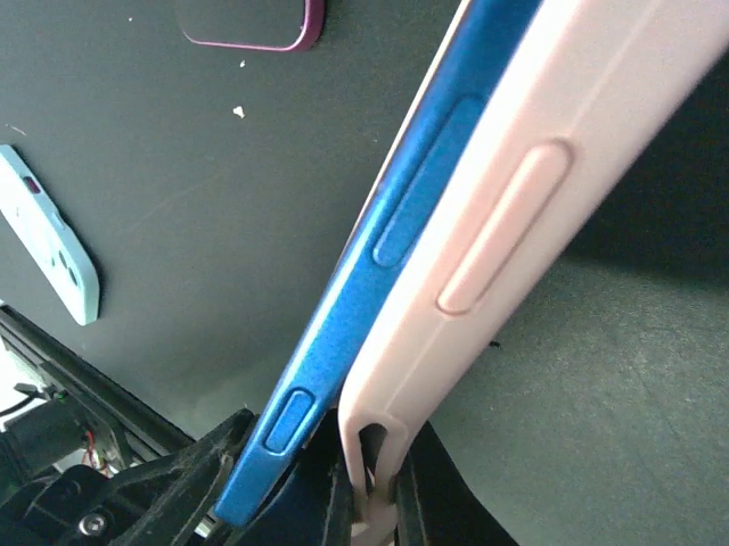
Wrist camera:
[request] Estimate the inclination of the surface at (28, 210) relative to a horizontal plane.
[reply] Roughly 3°
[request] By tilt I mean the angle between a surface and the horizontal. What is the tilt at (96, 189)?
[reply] Roughly 0°
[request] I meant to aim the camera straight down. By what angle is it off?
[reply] Roughly 44°
